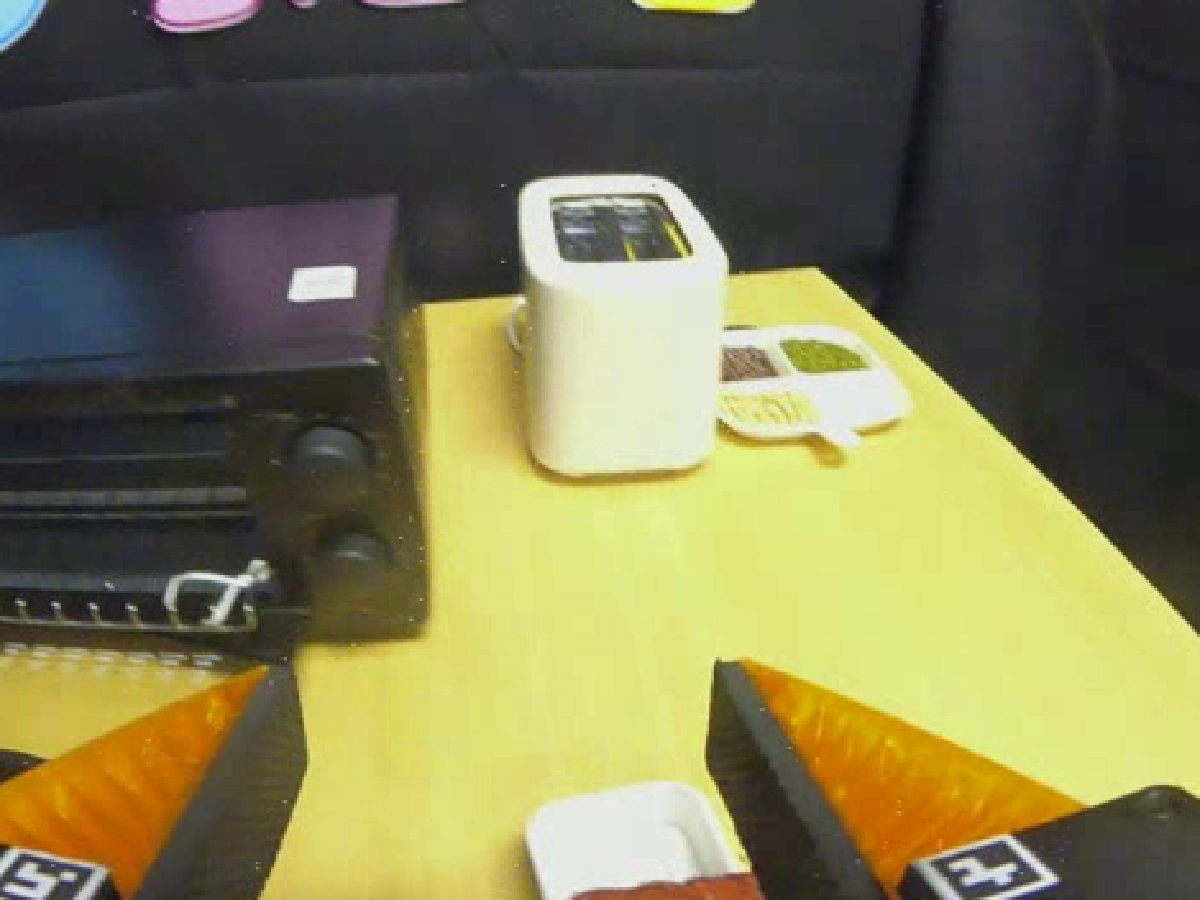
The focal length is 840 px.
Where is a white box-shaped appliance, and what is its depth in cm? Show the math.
Position in the image: (612, 233)
Edges: (527, 326), (721, 322)
Size in pixels = sqrt((721 - 527)^2 + (326 - 322)^2) = 194 px
Real size ≈ 11.5 cm
Distance from the camera = focal length * real size / size in pixels = 840 * 11.5 / 194 = 49.8 cm
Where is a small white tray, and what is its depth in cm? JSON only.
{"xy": [612, 839], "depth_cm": 26.4}
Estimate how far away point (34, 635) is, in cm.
39.1
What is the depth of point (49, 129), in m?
0.772
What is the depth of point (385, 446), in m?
0.347
